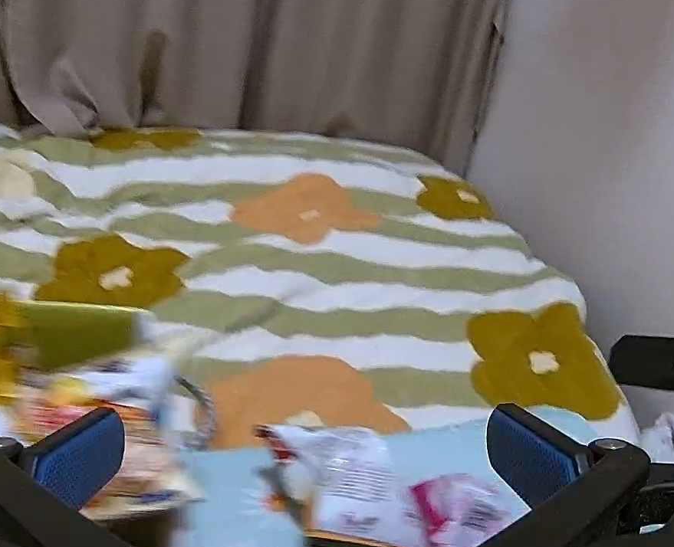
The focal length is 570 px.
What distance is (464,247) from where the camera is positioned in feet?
3.677

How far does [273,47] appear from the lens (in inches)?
54.80

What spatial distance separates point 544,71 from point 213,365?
42.87 inches

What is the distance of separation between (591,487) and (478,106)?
5.221ft

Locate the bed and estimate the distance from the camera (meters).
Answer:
(354, 277), 0.986 meters

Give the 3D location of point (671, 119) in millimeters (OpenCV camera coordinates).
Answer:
(664, -304, 962)

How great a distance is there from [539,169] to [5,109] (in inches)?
53.27

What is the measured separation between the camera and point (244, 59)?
1355 mm

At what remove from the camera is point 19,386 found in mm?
258

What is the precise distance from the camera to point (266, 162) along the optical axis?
119.2cm

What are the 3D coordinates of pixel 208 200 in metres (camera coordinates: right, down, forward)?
(-0.246, -0.142, 1.080)

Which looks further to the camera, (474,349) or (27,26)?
(27,26)

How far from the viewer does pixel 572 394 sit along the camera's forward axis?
0.836m

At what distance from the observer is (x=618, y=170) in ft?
3.652

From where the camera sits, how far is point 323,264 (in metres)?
0.990

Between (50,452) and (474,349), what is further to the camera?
(474,349)

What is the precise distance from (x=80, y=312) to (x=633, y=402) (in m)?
1.089

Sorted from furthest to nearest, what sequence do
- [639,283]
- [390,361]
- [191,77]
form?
[191,77] → [639,283] → [390,361]
